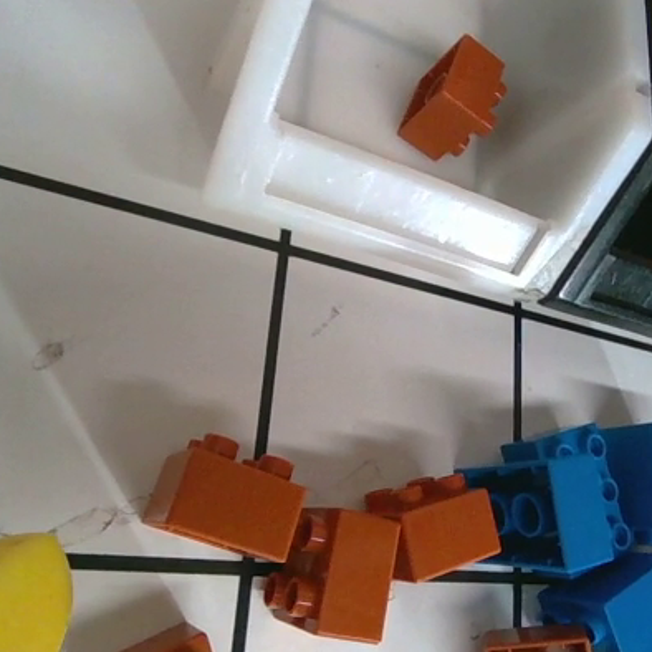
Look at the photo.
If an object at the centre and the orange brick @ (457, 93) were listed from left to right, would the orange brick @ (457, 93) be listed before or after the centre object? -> After
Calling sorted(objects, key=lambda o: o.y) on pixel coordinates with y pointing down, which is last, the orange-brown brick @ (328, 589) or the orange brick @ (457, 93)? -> The orange-brown brick
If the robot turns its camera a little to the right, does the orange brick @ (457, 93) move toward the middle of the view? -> Yes
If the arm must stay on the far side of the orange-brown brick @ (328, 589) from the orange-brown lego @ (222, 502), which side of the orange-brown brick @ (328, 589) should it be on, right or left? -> Right
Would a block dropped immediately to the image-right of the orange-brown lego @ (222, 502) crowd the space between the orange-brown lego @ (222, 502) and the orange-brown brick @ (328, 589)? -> Yes
